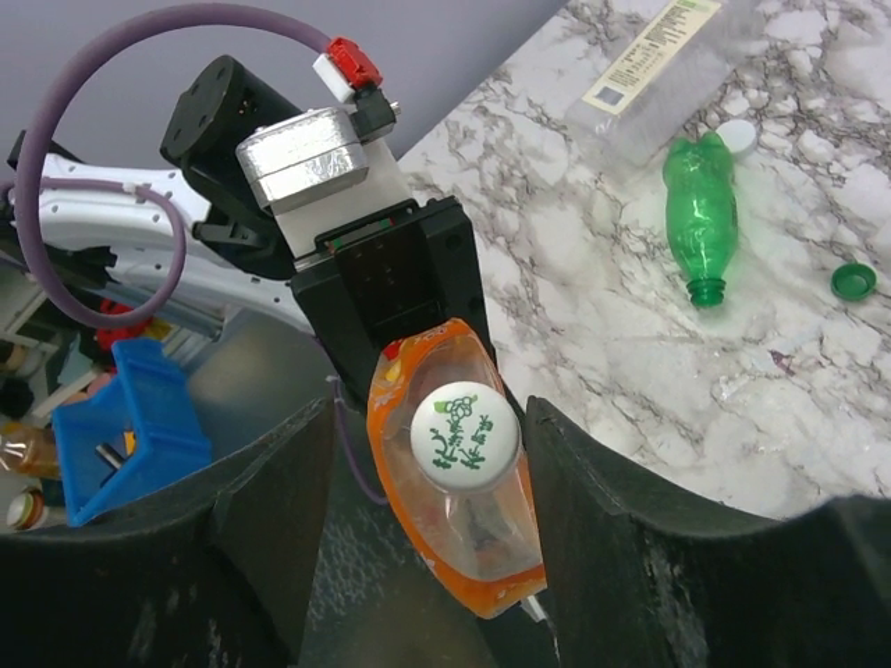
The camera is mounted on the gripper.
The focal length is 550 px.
How far is the green bottle from the closed-fingertip point along each camera axis (x right, y down, z forward)? Report x, y, z in inches, measured from the fingertips. -> (9.0, -6.7, 13.4)
